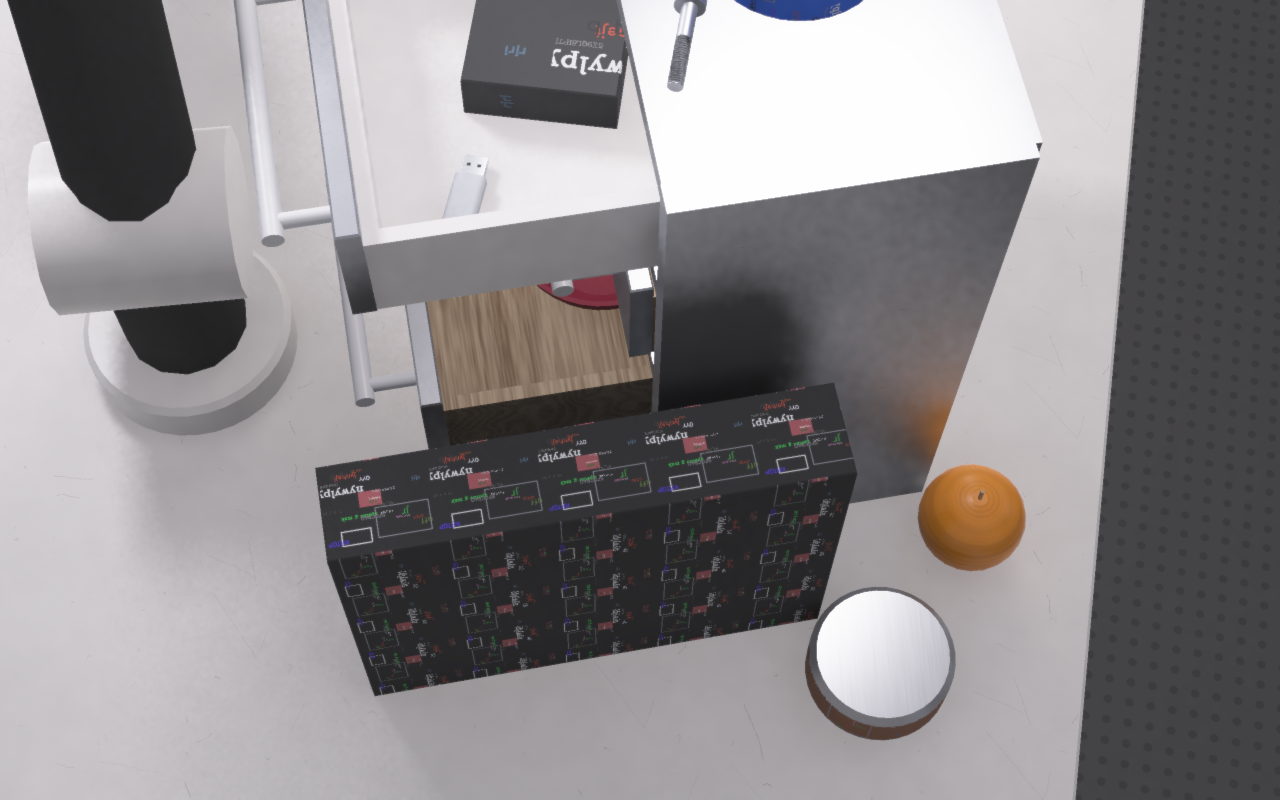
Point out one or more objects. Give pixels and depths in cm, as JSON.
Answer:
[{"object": "can", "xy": [879, 663], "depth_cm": 113.5}, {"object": "box", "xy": [588, 537], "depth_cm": 100.0}]

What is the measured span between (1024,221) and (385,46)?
0.490 m

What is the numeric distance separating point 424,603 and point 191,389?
25.9cm

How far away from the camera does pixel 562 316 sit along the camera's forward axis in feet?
3.770

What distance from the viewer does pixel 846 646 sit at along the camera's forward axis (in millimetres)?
1140

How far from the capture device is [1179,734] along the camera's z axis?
6.527ft

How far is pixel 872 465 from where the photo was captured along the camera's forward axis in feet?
3.835

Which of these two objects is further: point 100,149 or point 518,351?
point 518,351

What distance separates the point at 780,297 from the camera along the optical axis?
37.72 inches

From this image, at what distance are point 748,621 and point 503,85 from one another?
0.369m

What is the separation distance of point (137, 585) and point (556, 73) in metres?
0.435

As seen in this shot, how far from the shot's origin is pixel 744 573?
108.9 cm

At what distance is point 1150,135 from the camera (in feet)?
7.569

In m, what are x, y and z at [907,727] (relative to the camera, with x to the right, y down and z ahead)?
(0.153, 0.188, 1.131)

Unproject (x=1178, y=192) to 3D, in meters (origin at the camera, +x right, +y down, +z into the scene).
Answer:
(0.621, -0.239, 2.273)

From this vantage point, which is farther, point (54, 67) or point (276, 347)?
point (276, 347)

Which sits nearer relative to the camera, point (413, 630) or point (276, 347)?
point (413, 630)

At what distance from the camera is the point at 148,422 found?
1.219 m
